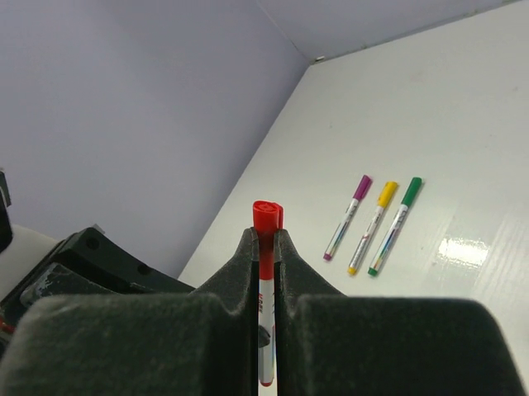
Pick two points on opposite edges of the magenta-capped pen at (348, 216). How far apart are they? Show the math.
Real size ≈ 14.0 cm
Opposite edges: (327, 259), (369, 176)
Size in pixels = √((369 − 327)² + (259 − 176)²) = 93 px
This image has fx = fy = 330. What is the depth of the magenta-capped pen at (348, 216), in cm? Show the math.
Distance from the camera = focal length × real size / size in pixels = 330 × 14.0 / 93 = 49.7 cm
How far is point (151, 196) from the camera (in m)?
0.740
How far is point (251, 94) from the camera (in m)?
0.832
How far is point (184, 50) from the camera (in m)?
0.725
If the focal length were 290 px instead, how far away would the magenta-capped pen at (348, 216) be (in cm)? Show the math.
Distance from the camera = focal length × real size / size in pixels = 290 × 14.0 / 93 = 43.7 cm
